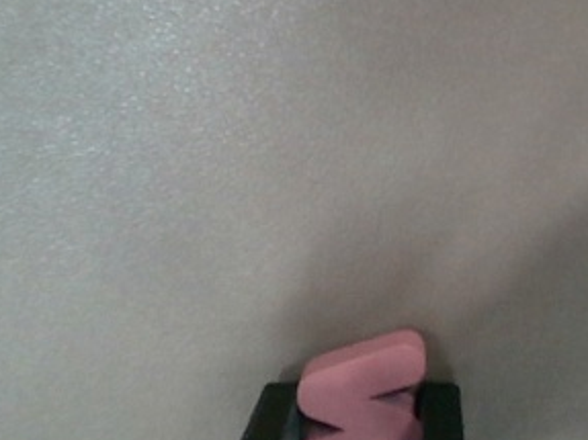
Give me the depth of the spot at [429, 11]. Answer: Somewhere near 138 millimeters.
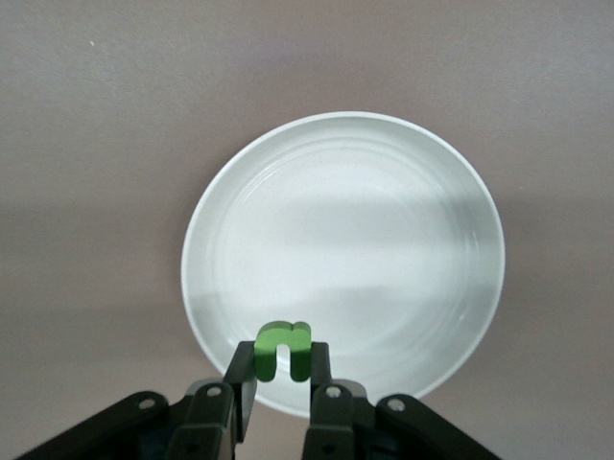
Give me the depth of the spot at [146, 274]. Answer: Somewhere near 244 millimeters.
